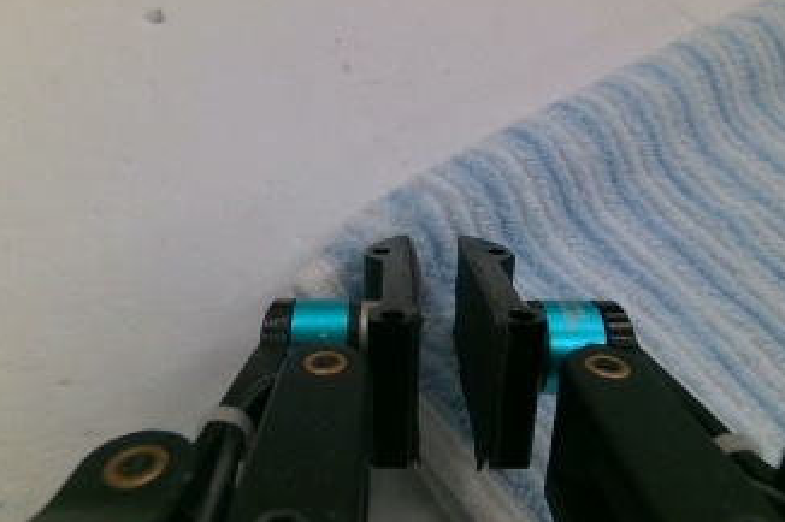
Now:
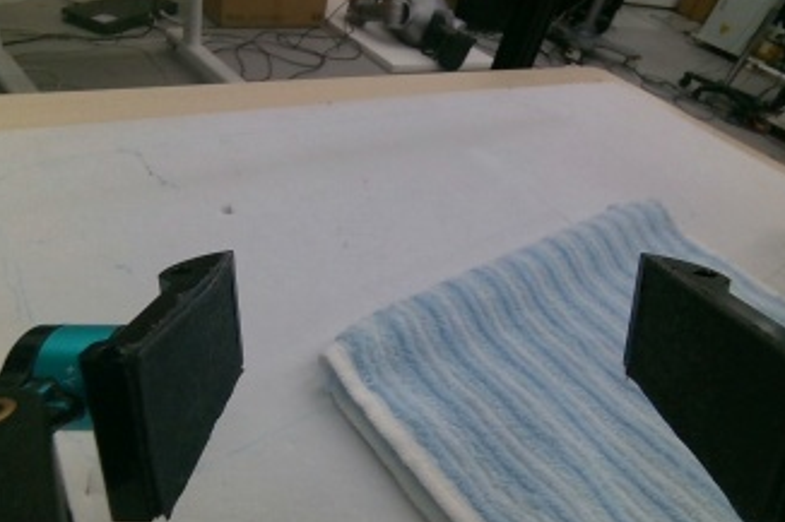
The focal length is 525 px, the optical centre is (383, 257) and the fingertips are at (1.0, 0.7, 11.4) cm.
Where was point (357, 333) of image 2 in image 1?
[357, 237]
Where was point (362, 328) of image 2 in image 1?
[367, 227]
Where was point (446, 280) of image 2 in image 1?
[512, 124]
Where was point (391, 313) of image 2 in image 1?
[418, 195]
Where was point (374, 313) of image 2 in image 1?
[389, 197]
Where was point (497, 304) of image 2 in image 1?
[598, 168]
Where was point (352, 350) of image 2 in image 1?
[343, 267]
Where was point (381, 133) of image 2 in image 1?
out of view
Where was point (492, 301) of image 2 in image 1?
[590, 164]
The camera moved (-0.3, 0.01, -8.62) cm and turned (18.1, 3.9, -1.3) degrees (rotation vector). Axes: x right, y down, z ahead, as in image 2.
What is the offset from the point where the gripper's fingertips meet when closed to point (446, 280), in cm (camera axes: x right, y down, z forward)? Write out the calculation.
Match in image 1: (512, 124)
Lens distortion: small
With the camera's turn undone = (512, 124) rotated by (-18.1, -3.9, 1.3) degrees = (472, 296)
Parallax in x = 472 − 446 = 26 px
Pixels from centre = 472 − 383 = 89 px
Depth = (focal length × move right − pixels from centre × move ahead) / parallax = (525 × (-0.3) − 89 × (-8.62)) / 26 = (-157.5 − (-767.18)) / 26 = 609.68 / 26 = 23.4 cm
Right of the camera = (x − centre x) × depth / focal length = (446 − 383) × 23.4 / 525 = 2.8 cm
Down from the camera = (y − centre y) × depth / focal length = (280 − 257) × 23.4 / 525 = 1.0 cm
Offset = (right, down, depth) − fingertips = (2.8, 1.0, 23.4) − (1.0, 0.7, 11.4) = (1.8, 0.3, 12.0) cm
Is that point where the fingertips would close? no
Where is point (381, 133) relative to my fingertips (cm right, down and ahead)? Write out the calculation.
Match in image 1: out of view, so can't triangulate
Estimated depth ≈ 35.5 cm
Right of the camera = (x − centre x) × depth / focal length = (381 − 383) × 35.5 / 525 = -0.1 cm
Down from the camera = (y − centre y) × depth / focal length = (133 − 257) × 35.5 / 525 = -8.4 cm
Offset = (right, down, depth) − fingertips = (-0.1, -8.4, 35.5) − (1.0, 0.7, 11.4) = (-1.1, -9.1, 24.1) cm
Is that point where the fingertips would close? no
